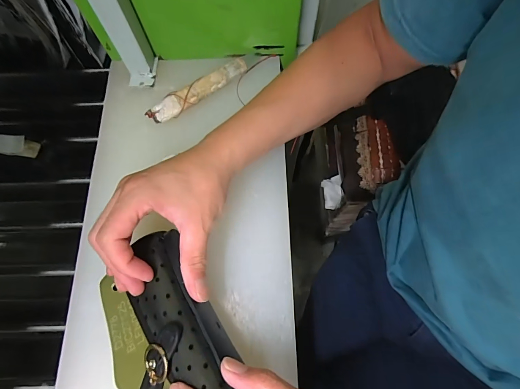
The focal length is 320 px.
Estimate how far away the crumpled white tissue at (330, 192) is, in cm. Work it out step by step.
Endpoints: (330, 178), (335, 209)
Real size ≈ 8.6 cm
Size in pixels = √((335 - 330)² + (209 - 178)²) = 31 px
Distance from the camera = focal length · real size / size in pixels = 320 · 8.6 / 31 = 88.8 cm
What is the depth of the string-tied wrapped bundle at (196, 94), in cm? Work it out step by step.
Endpoints: (151, 119), (243, 59)
Real size ≈ 14.4 cm
Size in pixels = √((243 - 151)² + (119 - 59)²) = 110 px
Distance from the camera = focal length · real size / size in pixels = 320 · 14.4 / 110 = 41.9 cm
